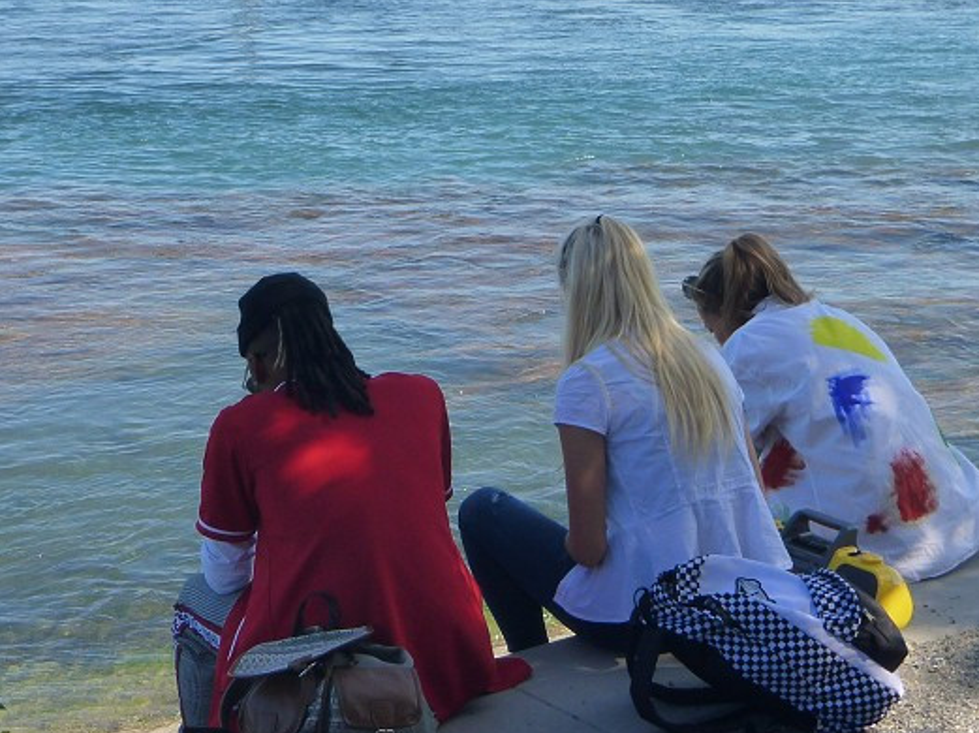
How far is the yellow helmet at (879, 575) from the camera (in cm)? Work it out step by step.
Edge pixels: (836, 548), (913, 615)
Physical span ~ 29.4 cm
Span in pixels = sqrt((913 - 836)**2 + (615 - 548)**2) = 102 px
Focal length ~ 1700 px
Depth = focal length * physical span / span in pixels = 1700 * 29.4 / 102 = 490.0 cm
